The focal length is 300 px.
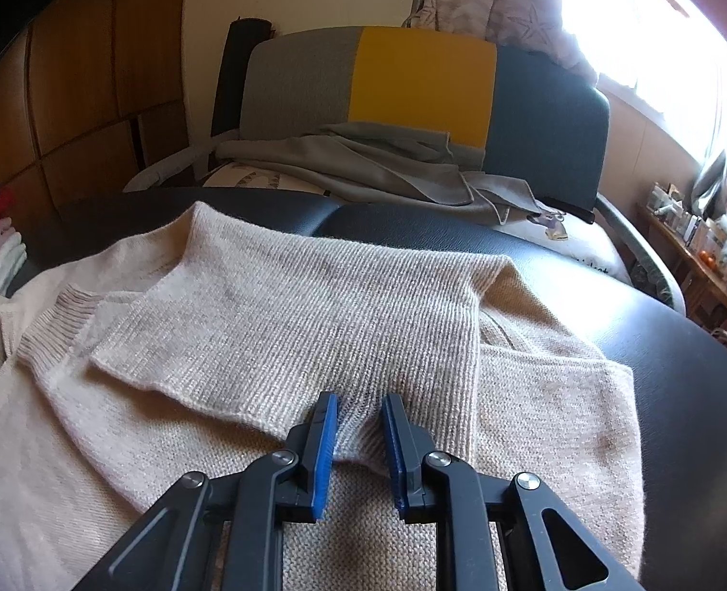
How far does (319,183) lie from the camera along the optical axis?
0.592 m

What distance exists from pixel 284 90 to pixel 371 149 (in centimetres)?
40.7

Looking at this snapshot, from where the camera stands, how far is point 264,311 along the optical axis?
0.151 m

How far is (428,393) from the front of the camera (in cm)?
11.9

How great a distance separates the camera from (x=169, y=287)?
0.162 metres

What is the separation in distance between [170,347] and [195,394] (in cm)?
3.7

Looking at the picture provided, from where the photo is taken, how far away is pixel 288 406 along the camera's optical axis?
0.369 feet

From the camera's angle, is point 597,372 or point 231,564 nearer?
point 231,564

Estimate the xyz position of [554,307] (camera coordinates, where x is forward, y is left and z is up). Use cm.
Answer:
(21.7, -16.4, -0.6)

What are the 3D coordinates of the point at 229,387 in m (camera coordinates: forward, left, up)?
(0.115, 0.058, -0.039)

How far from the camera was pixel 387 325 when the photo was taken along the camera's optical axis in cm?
14.7

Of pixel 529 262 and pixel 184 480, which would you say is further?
pixel 529 262

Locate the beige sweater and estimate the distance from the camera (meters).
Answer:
[272, 324], 0.145 meters

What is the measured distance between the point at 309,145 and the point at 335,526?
727 millimetres

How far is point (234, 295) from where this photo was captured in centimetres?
16.0

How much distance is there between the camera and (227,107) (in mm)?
837

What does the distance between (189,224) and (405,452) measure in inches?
9.47

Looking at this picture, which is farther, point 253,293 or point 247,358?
point 253,293
